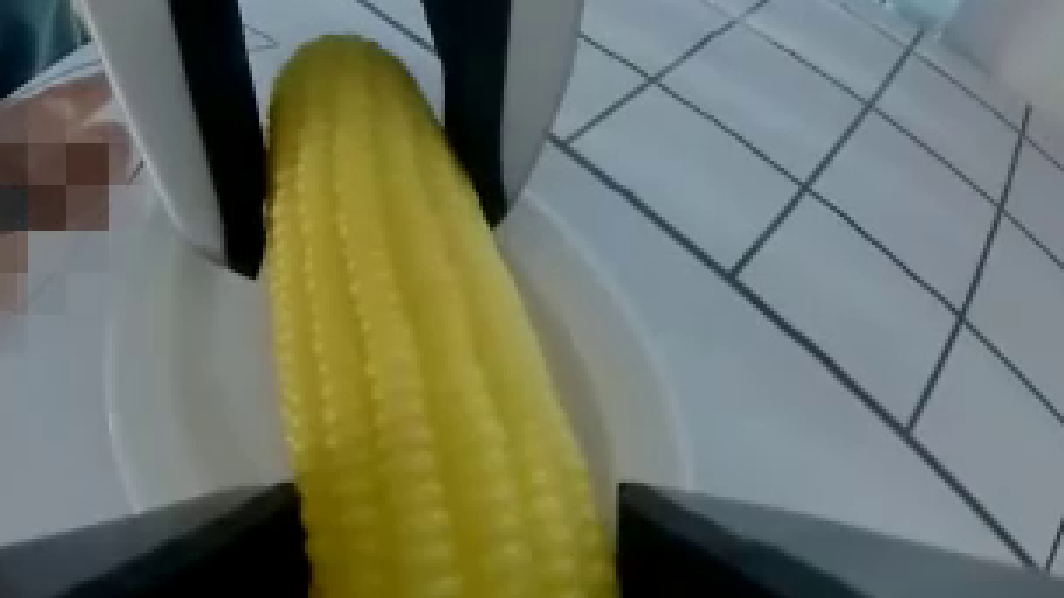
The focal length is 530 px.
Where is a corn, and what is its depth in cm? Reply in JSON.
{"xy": [456, 547], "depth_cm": 6.8}
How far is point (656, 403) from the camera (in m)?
0.118
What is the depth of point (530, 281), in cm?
14.1
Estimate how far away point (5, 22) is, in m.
0.266
